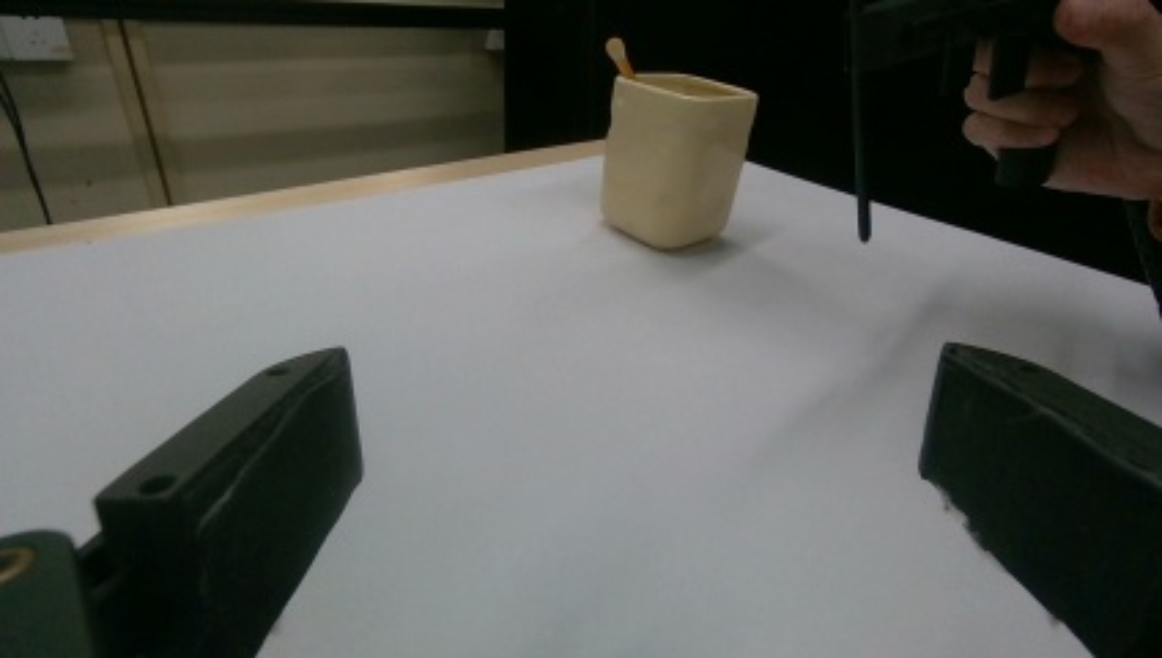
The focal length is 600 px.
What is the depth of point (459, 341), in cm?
31.3
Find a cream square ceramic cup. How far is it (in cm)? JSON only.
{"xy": [683, 116], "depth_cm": 38.4}
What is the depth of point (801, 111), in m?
1.050
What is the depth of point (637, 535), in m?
0.218
